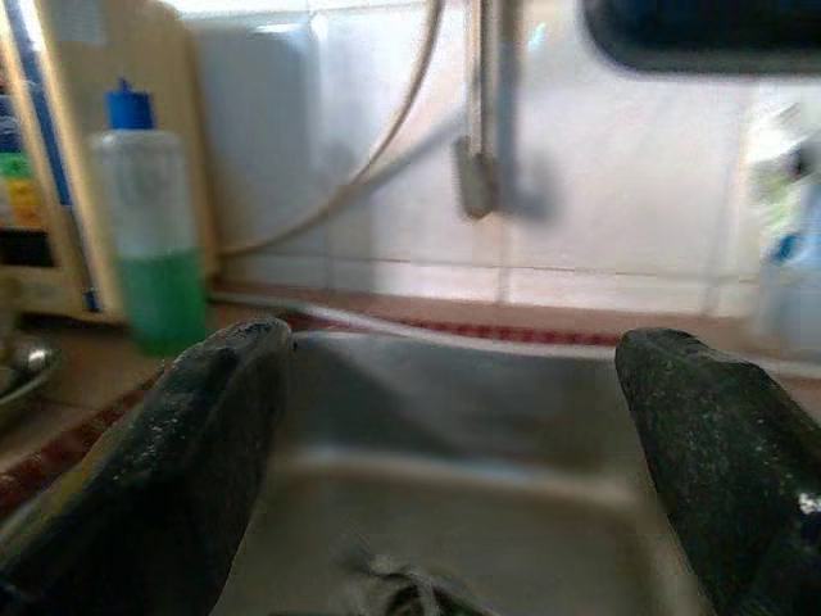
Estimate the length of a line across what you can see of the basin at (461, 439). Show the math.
Real size ≈ 18.4 cm
Endpoints: (461, 348), (461, 580)
Size in the image = 580 − 348 = 232 px
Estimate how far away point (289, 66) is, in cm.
50.3
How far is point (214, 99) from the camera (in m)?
0.53
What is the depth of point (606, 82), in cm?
44.1
